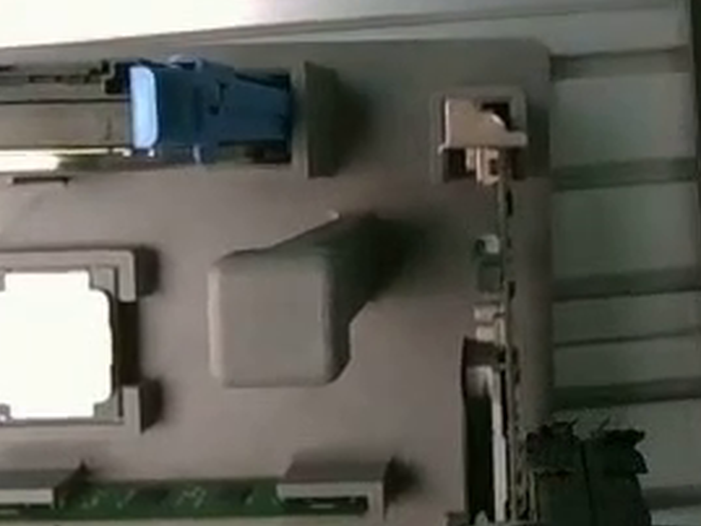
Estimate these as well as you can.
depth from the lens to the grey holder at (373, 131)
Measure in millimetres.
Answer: 365 millimetres.
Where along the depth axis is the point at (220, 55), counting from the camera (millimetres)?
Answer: 370 millimetres.
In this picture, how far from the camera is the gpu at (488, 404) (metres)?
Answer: 0.30 metres.
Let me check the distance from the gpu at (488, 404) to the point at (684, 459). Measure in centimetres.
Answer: 11 centimetres.
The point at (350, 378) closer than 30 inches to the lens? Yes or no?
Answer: Yes.
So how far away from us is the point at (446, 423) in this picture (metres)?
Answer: 0.37 metres.
